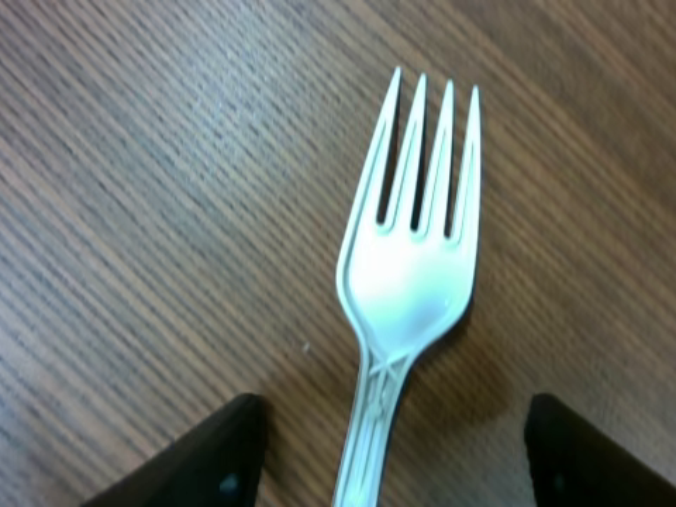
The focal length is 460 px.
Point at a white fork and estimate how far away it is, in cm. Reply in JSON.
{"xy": [404, 265], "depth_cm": 9.3}
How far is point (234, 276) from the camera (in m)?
0.100
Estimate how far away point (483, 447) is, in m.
0.106
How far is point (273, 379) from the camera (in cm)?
10.1
